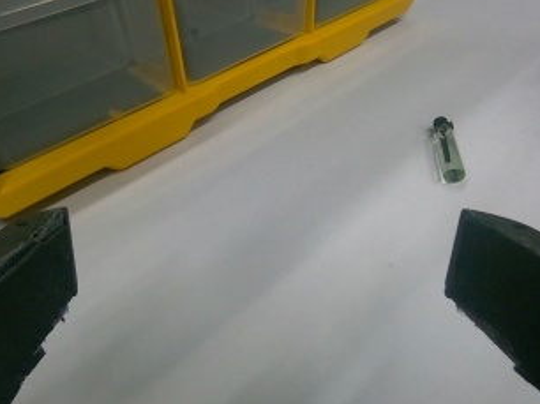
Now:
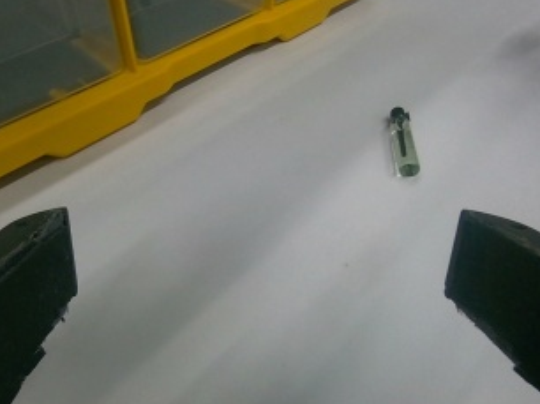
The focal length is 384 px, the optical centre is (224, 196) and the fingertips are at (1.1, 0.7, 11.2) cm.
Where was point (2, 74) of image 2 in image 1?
[70, 97]
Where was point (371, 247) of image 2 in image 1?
[416, 249]
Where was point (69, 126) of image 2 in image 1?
[126, 141]
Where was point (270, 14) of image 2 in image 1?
[311, 37]
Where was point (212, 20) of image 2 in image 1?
[256, 45]
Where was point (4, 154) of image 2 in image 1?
[69, 166]
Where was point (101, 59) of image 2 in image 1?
[154, 82]
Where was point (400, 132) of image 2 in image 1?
[444, 140]
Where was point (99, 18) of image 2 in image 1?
[154, 48]
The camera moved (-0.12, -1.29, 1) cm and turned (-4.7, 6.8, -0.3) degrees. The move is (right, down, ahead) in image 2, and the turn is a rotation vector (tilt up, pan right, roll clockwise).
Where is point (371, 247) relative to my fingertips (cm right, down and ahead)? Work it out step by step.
In image 1: (416, 249)
Lens distortion: small
With the camera's turn undone = (416, 249) rotated by (4.7, -6.8, 0.3) degrees = (361, 216)
Parallax in y = 216 - 247 = -31 px
Pixels from centre = 216 - 196 = 20 px
Depth = (focal length · move down - pixels from centre · move ahead) / parallax = (384 · (-1.29) - 20 · 1) / (-31) = (-495.36 - 20) / (-31) = -515.36 / (-31) = 16.6 cm
Right of the camera = (x - centre x) · depth / focal length = (371 - 224) · 16.6 / 384 = 6.4 cm
Down from the camera = (y - centre y) · depth / focal length = (247 - 196) · 16.6 / 384 = 2.2 cm
Offset = (right, down, depth) - fingertips = (6.4, 2.2, 16.6) - (1.1, 0.7, 11.2) = (5.3, 1.5, 5.4) cm
Would closing now pinch that exact spot? no
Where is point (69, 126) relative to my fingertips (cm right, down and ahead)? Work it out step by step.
In image 1: (126, 141)
Lens distortion: small
With the camera's turn undone = (126, 141) rotated by (4.7, -6.8, 0.3) degrees = (74, 105)
Parallax in y = 105 - 126 = -21 px
Pixels from centre = 105 - 196 = -91 px
Depth = (focal length · move down - pixels from centre · move ahead) / parallax = (384 · (-1.29) - (-91) · 1) / (-21) = (-495.36 - (-91)) / (-21) = -404.36 / (-21) = 19.3 cm
Right of the camera = (x - centre x) · depth / focal length = (69 - 224) · 19.3 / 384 = -7.8 cm
Down from the camera = (y - centre y) · depth / focal length = (126 - 196) · 19.3 / 384 = -3.5 cm
Offset = (right, down, depth) - fingertips = (-7.8, -3.5, 19.3) - (1.1, 0.7, 11.2) = (-8.9, -4.2, 8.1) cm
Would closing now pinch that exact spot? no
